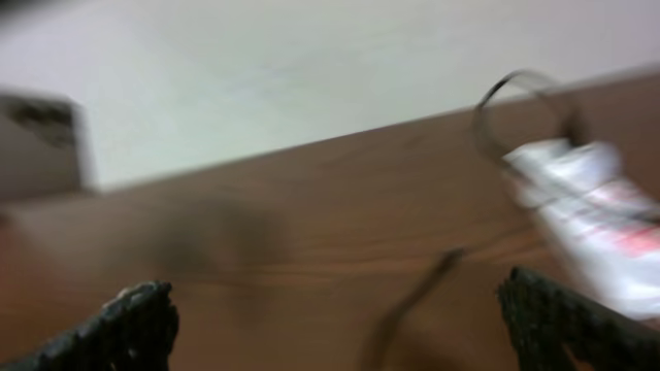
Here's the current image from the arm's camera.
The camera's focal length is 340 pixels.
For this image, determine the depth of the spot at x=269, y=138. Measure in centimeters. Just the number. 64.5
What is the distance between the camera and the spot at x=259, y=306 in centimeters? Just the number. 33.2
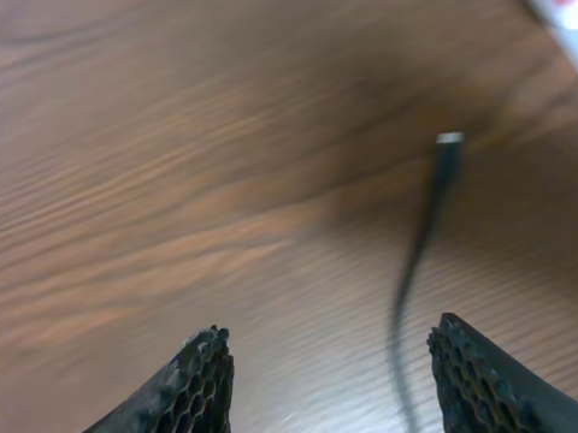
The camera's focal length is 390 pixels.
For this image, determine the depth of the spot at x=46, y=274. Measure in centimeters. Just the number. 27.0
What is the distance between the camera and the spot at x=165, y=99 in centimeters? Just the number. 27.5
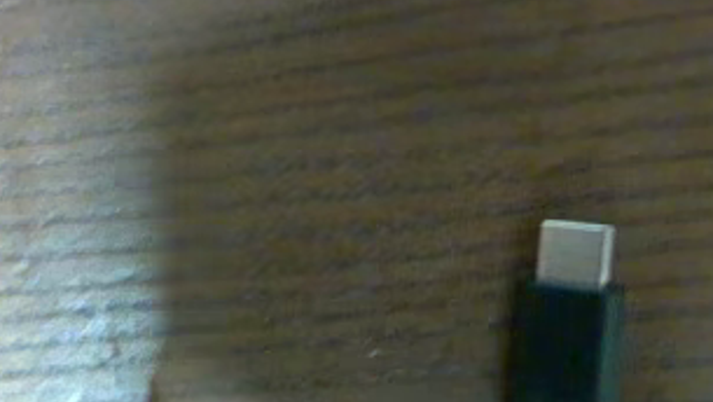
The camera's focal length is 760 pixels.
For this image, determine the depth of the spot at x=622, y=10. Measure in centimeters. Just the number. 8.8
What is the distance between the camera and the spot at x=639, y=85 in centimeters? Just the number. 8.9
